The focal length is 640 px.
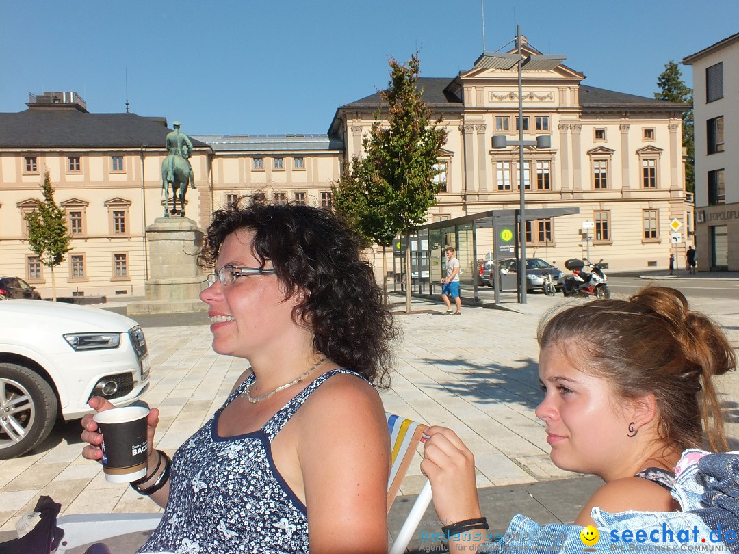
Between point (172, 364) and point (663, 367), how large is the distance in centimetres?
922

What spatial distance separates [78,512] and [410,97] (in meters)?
15.9

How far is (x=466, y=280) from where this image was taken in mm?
22094

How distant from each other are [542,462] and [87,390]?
355 centimetres

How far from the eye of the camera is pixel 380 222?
20.7 m

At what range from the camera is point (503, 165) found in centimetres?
5375

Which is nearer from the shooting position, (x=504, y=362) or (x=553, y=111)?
(x=504, y=362)

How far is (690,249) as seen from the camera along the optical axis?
140ft

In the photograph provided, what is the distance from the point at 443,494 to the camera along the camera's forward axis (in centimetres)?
139

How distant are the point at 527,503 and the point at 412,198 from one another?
1470 cm

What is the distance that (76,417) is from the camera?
5082 millimetres

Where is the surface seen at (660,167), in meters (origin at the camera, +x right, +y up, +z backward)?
(24.94, 9.41, -55.16)

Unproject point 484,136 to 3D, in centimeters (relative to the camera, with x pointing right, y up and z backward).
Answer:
(946, 1160, -5312)

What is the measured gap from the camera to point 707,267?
139 ft

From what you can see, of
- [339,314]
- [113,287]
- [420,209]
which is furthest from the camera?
[113,287]

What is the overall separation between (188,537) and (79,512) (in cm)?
260

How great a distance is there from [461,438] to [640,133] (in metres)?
56.5

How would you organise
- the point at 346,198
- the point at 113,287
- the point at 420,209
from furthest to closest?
the point at 113,287
the point at 346,198
the point at 420,209

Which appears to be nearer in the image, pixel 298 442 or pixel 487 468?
pixel 298 442

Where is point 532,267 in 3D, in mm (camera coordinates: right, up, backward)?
(7592, 462, -29953)

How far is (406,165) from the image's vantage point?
58.5 feet

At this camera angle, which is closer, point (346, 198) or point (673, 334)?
point (673, 334)

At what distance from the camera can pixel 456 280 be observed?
1747 cm
